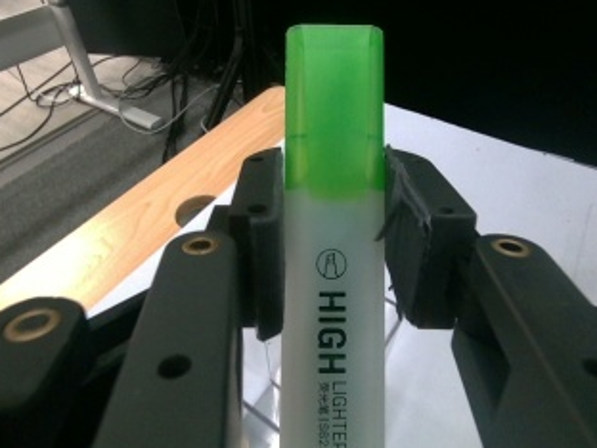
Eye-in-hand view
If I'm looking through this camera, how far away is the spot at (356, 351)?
About 9.7 centimeters
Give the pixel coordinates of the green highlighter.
(333, 232)
